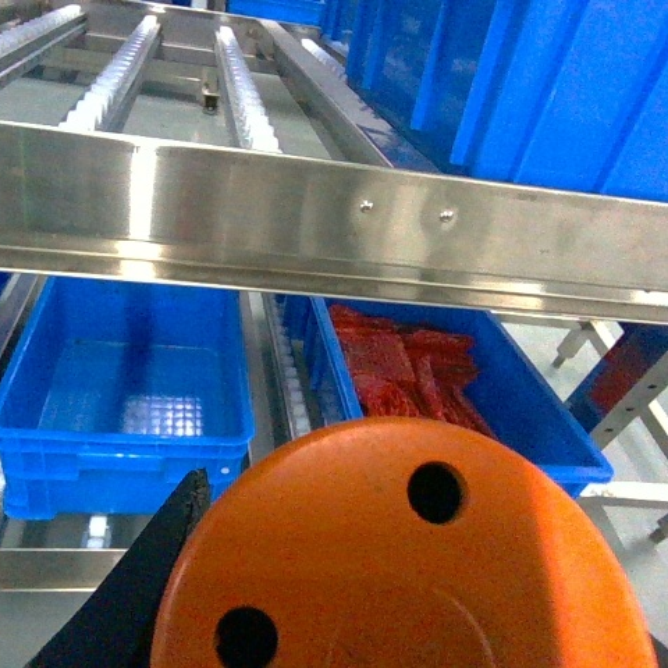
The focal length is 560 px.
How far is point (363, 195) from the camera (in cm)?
34.5
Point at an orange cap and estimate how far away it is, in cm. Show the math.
Pixel: (386, 558)
Edges: (187, 542), (606, 542)
Apparent size = 606 - 187 = 419 px
Actual size: about 5.3 cm
Distance = focal length * actual size / apparent size = 560 * 5.3 / 419 = 7.1 cm
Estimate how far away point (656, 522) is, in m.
1.27
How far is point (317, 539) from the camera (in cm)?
6.8
